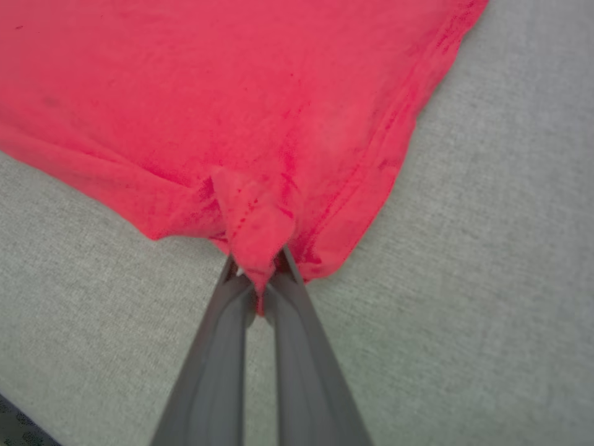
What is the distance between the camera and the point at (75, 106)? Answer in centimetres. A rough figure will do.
15cm
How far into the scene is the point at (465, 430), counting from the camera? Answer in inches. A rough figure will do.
5in
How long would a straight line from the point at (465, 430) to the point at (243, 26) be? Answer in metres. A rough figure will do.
0.22m
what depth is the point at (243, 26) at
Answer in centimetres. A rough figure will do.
17cm
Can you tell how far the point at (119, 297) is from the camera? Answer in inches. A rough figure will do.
5in
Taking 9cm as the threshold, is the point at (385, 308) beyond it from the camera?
yes
